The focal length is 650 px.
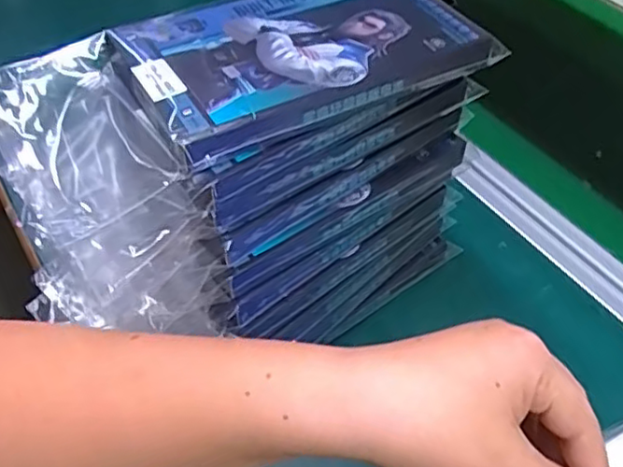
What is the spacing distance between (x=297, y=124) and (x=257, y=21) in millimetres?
71

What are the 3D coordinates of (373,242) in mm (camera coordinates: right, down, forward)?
(35, 5, 369)

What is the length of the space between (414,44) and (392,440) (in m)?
0.186

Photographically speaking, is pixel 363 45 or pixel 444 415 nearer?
pixel 444 415

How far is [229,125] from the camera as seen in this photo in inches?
10.69

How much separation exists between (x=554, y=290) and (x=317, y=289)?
7.11 inches

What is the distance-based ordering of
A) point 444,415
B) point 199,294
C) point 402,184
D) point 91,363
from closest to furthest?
point 444,415 < point 91,363 < point 199,294 < point 402,184

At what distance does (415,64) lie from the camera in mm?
310

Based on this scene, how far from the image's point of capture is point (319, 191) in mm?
322

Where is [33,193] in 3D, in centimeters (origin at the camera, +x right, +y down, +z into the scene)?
(-13.6, -1.9, 32.3)

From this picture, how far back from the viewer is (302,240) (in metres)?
0.326

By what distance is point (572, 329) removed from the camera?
1.387 feet

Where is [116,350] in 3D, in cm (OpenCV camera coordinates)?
(-7.9, 4.7, 26.4)

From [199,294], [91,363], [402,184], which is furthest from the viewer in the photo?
[402,184]

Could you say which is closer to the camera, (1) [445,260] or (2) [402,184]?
(2) [402,184]

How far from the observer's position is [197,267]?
0.997ft

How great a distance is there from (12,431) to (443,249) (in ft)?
0.929

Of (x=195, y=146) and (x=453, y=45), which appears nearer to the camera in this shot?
(x=195, y=146)

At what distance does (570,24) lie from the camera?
0.700 metres

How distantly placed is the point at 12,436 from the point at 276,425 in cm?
10.1

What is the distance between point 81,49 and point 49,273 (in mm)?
114

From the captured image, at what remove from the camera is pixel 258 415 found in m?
0.238

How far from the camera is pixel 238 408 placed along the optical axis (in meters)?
0.239
